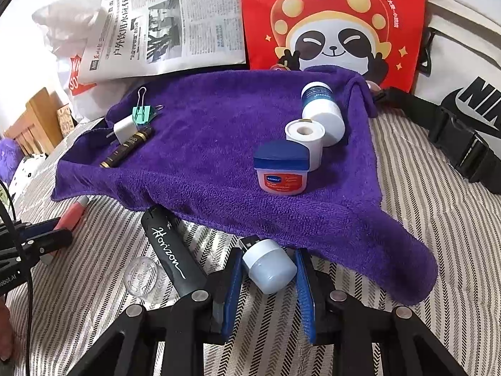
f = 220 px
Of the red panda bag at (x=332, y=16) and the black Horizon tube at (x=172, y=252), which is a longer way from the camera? That would be the red panda bag.
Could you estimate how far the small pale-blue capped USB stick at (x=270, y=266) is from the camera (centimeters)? Approximately 10.4 centimeters.
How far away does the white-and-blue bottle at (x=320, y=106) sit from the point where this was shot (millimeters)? Somewhere near 168 millimeters.
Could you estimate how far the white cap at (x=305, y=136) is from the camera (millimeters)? Looks like 148 millimeters.
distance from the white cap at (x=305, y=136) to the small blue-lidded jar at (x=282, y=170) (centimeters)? It comes to 3.4 centimeters.
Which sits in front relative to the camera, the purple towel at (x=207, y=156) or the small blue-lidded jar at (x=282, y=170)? The nearer one is the small blue-lidded jar.
